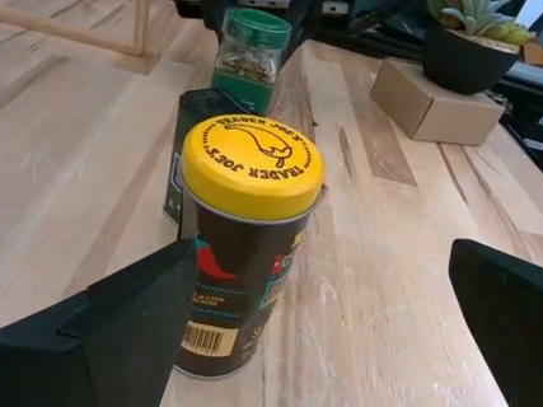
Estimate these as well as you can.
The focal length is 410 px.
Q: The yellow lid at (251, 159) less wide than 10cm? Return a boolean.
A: True
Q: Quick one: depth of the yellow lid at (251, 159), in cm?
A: The camera is 13.4cm from the yellow lid at (251, 159).
